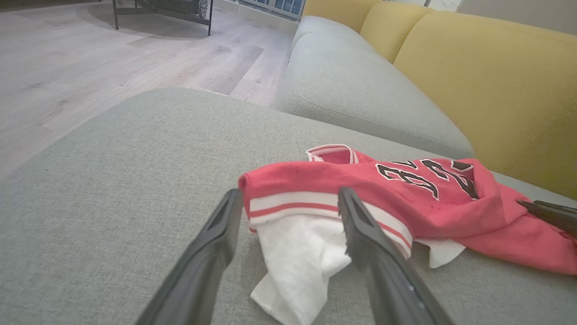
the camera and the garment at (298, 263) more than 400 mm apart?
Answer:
no
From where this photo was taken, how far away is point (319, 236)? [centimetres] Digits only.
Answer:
17.2
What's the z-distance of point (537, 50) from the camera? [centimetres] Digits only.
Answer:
59.0
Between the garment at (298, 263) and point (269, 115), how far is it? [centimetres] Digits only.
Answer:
27.1
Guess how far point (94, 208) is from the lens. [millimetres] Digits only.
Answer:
189
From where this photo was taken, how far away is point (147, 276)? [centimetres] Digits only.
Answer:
16.0
